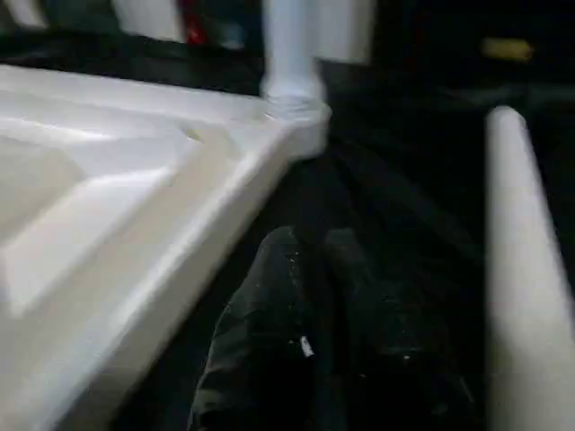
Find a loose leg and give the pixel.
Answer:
(526, 270)

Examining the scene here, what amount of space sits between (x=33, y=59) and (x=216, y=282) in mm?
541

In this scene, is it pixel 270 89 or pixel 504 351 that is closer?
pixel 504 351

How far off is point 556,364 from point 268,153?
187 mm

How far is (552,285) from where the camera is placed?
0.529ft

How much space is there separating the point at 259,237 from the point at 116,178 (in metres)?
0.13

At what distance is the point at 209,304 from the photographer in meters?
0.19

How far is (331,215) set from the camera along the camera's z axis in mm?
246

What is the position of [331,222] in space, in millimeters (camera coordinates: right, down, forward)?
(30, 3, 241)

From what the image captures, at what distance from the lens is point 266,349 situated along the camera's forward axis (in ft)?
0.23

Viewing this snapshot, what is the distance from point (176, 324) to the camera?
6.89 inches

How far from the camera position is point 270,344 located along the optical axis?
0.234ft

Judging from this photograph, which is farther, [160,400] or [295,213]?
[295,213]

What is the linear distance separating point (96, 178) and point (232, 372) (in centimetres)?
25.2

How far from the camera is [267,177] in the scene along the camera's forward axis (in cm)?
24.5

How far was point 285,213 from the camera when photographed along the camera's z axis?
0.24 meters

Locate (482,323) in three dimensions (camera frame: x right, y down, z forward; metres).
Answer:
(0.101, 0.054, 0.181)
